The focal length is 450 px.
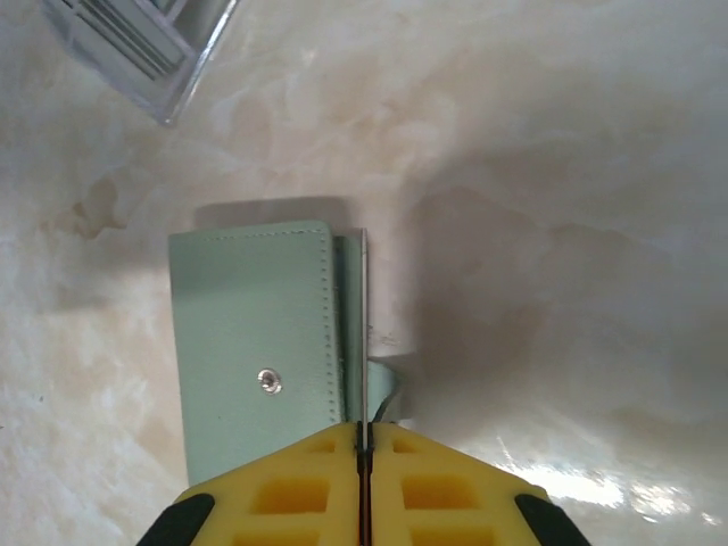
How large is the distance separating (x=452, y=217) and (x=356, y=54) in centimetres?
6.2

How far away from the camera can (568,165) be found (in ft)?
0.38

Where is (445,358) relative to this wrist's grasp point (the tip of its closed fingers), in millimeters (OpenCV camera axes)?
(24, -11, 43)

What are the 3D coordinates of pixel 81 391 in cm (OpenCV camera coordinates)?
(-15.3, 6.2, 24.0)

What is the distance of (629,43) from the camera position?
107mm

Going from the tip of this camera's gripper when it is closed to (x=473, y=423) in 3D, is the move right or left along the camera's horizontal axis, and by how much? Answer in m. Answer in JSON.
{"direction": "right", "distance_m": 0.032}

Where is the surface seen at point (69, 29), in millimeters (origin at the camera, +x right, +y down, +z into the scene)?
(-95, -80, 143)

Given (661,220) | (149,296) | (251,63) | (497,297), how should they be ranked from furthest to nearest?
(149,296)
(251,63)
(497,297)
(661,220)

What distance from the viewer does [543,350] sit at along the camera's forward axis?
122mm

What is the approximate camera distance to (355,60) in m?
0.14

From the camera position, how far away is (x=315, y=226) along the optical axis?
0.458ft

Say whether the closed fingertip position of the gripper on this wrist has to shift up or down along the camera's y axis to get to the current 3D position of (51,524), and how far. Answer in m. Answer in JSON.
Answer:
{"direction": "down", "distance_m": 0.114}

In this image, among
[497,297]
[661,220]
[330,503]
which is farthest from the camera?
[497,297]

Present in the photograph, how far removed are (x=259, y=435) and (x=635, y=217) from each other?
132 millimetres

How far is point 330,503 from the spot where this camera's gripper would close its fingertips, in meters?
0.03

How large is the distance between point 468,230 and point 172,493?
18.3cm

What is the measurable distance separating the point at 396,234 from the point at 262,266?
4.6 centimetres

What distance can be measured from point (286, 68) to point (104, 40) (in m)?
0.06

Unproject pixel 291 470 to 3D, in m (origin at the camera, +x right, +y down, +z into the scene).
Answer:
(-0.011, 0.030, 0.070)

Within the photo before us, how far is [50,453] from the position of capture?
26.2 centimetres

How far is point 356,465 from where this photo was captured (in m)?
0.07

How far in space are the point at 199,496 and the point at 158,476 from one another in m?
0.18

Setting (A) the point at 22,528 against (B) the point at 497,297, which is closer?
(B) the point at 497,297

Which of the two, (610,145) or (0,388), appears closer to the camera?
(610,145)

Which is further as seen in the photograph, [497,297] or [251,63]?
[251,63]

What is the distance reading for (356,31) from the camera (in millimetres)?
143

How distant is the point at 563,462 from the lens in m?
0.12
